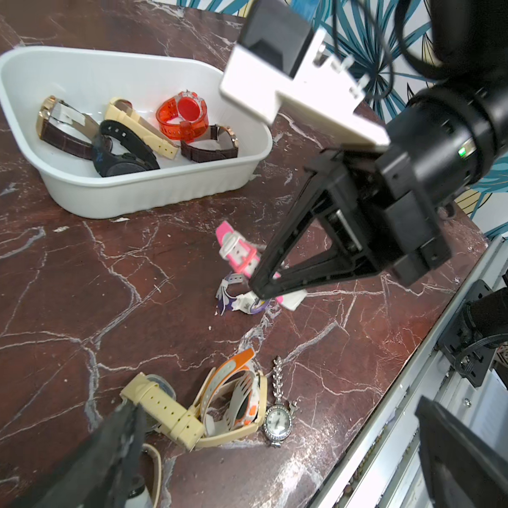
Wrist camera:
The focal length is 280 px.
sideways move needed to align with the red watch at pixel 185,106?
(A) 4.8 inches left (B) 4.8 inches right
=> A
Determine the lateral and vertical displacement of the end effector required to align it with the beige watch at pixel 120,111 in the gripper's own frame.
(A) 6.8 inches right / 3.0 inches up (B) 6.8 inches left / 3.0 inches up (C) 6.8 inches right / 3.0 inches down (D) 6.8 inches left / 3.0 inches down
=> B
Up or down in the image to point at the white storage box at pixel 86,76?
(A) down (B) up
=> B
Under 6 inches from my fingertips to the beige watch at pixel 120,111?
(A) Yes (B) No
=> B
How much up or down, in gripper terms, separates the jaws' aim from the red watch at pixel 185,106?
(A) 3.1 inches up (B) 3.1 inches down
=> A
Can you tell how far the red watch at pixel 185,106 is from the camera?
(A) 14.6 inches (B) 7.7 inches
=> A
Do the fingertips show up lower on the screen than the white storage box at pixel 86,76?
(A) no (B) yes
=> B
